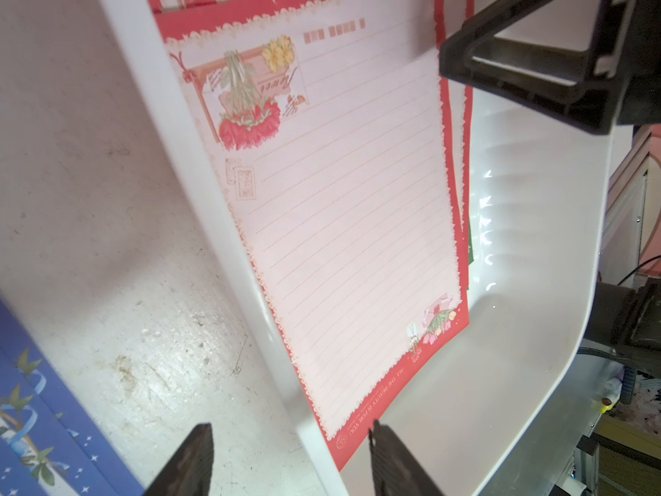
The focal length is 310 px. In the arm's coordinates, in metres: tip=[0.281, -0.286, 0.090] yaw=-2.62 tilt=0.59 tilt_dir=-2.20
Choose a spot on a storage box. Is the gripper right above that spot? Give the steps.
Storage box: pixel (190, 156)
Spot straight below the gripper: (213, 343)
Offset right in the image ≈ -0.023 m
Offset up in the image ≈ 0.079 m
Image right, in the arm's axes = (cos(yaw), sin(yaw)) = (cos(-2.62), sin(-2.62)) = (-0.867, -0.498)
Image up, in the arm's axes = (-sin(yaw), cos(yaw)) = (0.498, -0.867)
Move = offset right · image right + offset up · image up = -0.023 · (-0.867, -0.498) + 0.079 · (0.498, -0.867) = (0.059, -0.057) m
Target = tip + move = (0.281, -0.286) + (0.059, -0.057) = (0.340, -0.343) m
Length of the move = √(0.059² + (-0.057)²) = 0.082 m
Lined up (within 0.02 m)? 0.082 ≥ 0.02, so no
